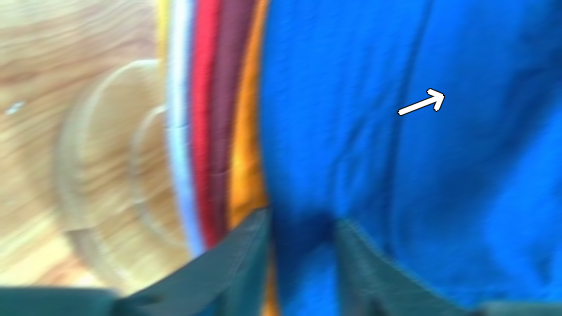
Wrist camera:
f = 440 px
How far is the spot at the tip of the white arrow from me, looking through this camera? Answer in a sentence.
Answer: Relative to the camera, the spot at the tip of the white arrow sits at a depth of 14.3 centimetres.
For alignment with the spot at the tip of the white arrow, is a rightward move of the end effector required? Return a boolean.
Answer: True
